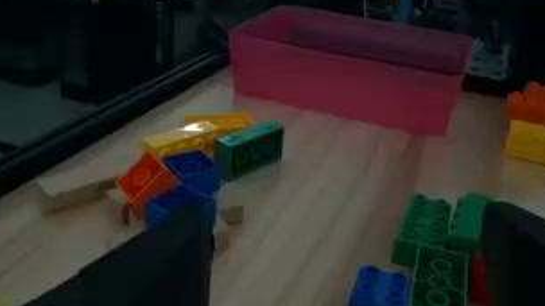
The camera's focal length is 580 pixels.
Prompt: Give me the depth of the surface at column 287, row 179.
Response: 48.3 centimeters

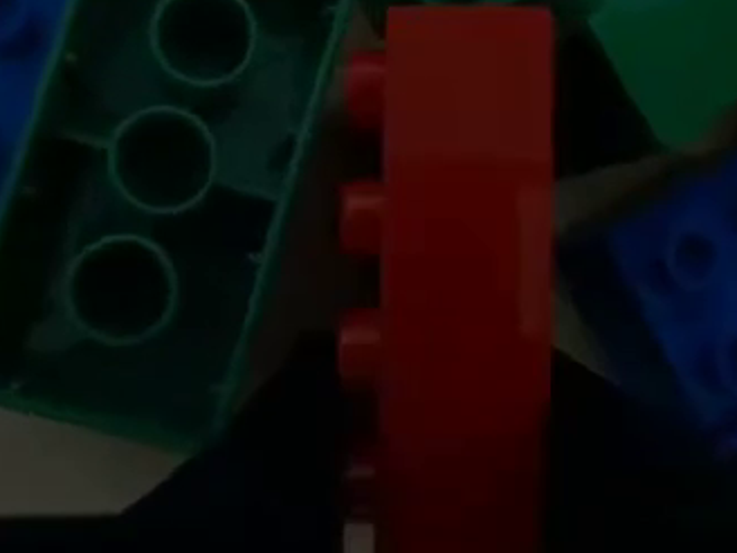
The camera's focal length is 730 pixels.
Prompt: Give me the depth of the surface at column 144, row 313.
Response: 8.7 centimeters

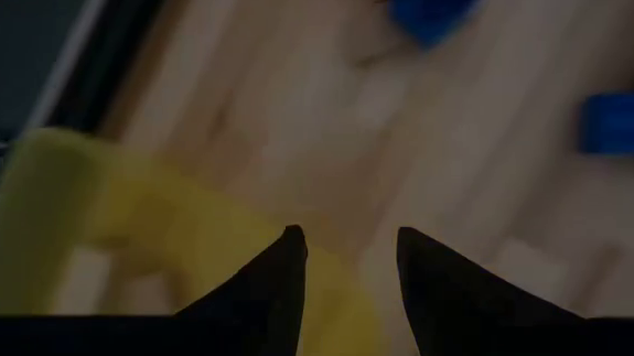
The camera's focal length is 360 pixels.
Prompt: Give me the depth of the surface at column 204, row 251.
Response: 22.3 centimeters

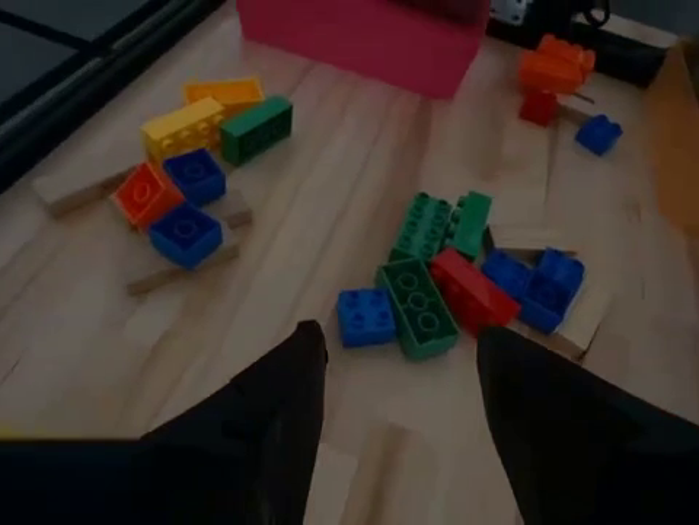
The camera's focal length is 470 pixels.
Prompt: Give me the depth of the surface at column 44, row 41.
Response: 180.9 centimeters

